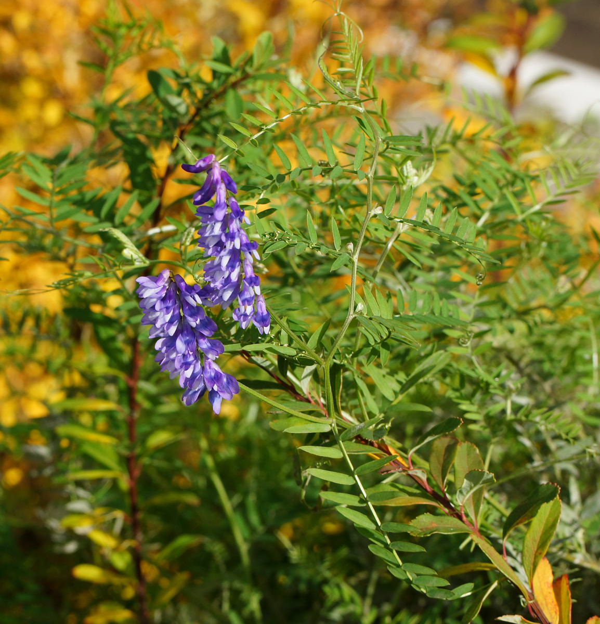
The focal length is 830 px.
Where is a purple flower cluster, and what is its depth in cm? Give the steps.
Location: (227, 247)
Edges: (204, 158), (246, 326)
Apparent span = √((246 - 204)² + (326 - 158)²) = 173 px
Real span ≈ 5.8 cm
Distance = focal length × real span / apparent span = 830 × 5.8 / 173 = 27.8 cm
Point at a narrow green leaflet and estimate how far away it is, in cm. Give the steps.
Location: (438, 431)
Edges: (411, 449), (461, 418)
Apparent span = √((461 - 411)² + (449 - 418)²) = 59 px
Real span ≈ 2.2 cm
Distance = focal length × real span / apparent span = 830 × 2.2 / 59 = 30.9 cm
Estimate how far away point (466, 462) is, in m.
0.312
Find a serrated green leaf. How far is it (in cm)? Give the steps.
Location: (530, 506)
Edges: (502, 531), (555, 484)
Apparent span = √((555 - 502)² + (531 - 484)²) = 71 px
Real span ≈ 2.6 cm
Distance = focal length × real span / apparent span = 830 × 2.6 / 71 = 30.4 cm
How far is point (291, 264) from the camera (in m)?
0.378
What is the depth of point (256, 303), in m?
0.286
